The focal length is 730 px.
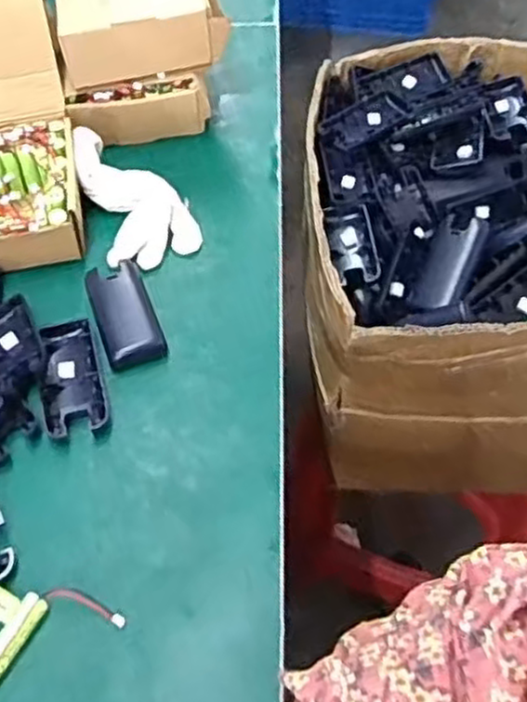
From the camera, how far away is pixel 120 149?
0.690 m

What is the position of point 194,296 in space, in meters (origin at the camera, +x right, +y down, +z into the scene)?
(-0.057, -0.047, 0.586)

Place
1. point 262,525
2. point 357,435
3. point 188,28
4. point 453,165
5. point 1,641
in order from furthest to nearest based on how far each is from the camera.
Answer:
1. point 357,435
2. point 453,165
3. point 188,28
4. point 262,525
5. point 1,641

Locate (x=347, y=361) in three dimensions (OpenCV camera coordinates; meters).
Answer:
(0.066, 0.005, 0.609)

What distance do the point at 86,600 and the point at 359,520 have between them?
33.12 inches

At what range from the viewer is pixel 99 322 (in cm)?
55.4

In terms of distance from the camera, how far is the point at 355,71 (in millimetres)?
746

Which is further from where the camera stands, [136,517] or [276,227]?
[276,227]

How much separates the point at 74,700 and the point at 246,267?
323 mm

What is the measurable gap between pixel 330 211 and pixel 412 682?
1.344ft

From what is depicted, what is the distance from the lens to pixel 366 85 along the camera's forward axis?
738 mm

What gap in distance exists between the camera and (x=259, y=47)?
0.787 m

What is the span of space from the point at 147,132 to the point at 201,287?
0.188 m

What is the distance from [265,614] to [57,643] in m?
0.120

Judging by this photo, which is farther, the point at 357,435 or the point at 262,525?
the point at 357,435

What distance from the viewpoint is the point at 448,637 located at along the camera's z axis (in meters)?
0.374

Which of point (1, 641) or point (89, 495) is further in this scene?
point (89, 495)

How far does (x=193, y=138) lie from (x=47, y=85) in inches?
5.91

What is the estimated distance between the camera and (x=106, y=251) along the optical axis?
0.598 m

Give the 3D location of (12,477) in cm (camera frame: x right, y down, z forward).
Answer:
(-16.9, 8.2, 49.6)

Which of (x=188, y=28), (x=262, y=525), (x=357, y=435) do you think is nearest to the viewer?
(x=262, y=525)

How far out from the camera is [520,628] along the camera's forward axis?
12.74 inches

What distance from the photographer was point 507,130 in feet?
2.285
